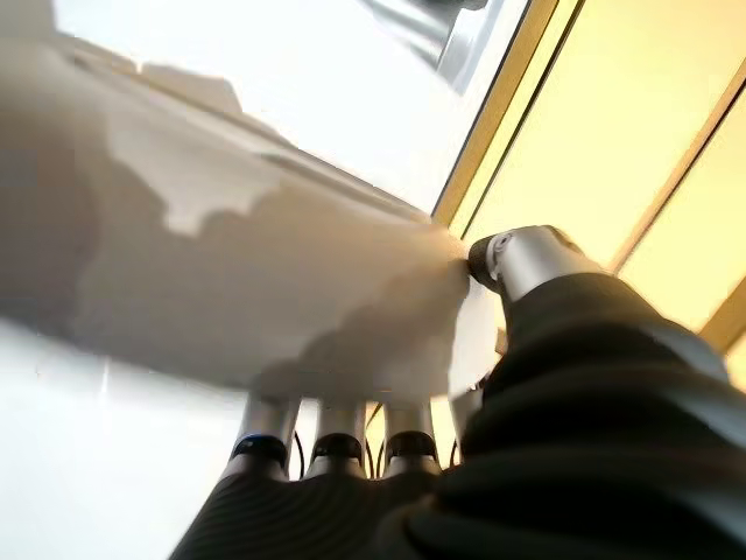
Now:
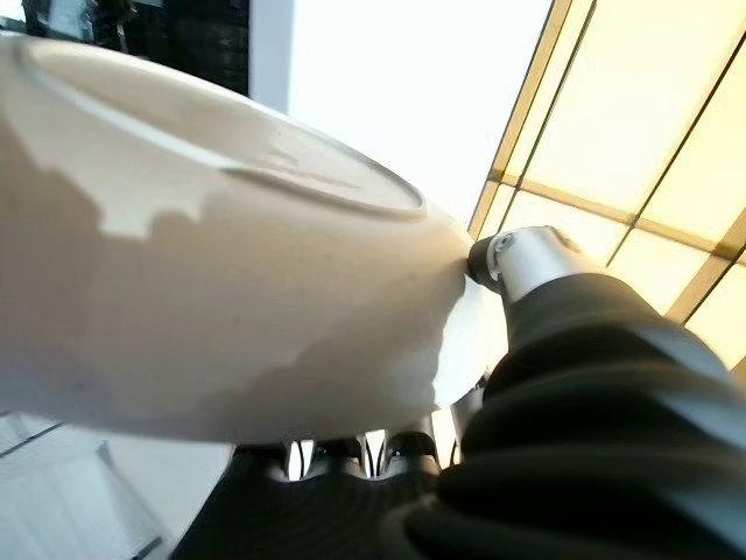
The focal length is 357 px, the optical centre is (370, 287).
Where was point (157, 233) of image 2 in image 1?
moved
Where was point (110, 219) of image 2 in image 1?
moved
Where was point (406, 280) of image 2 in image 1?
moved
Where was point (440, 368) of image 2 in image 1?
moved
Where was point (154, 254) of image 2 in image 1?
moved
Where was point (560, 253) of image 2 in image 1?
on the gripper
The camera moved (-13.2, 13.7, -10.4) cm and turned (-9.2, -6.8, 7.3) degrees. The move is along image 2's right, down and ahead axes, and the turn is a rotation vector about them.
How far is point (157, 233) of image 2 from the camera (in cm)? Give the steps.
Same point in image 1: it moved, so can't triangulate
Estimated depth ≈ 7.0 cm
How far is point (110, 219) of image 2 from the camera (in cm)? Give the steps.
Same point in image 1: it moved, so can't triangulate
Estimated depth ≈ 6.8 cm
